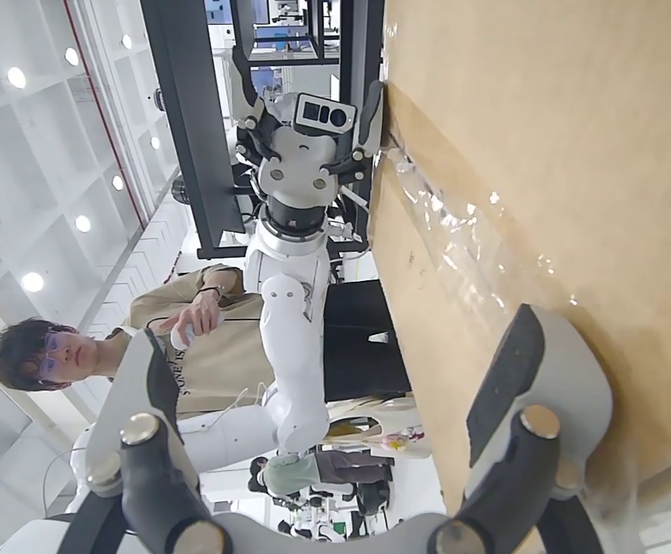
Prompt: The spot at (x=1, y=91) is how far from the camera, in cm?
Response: 373.8

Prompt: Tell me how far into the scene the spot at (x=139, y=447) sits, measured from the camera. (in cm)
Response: 7.1

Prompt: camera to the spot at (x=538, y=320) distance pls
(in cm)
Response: 8.6

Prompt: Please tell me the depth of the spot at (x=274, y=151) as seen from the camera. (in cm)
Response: 31.5

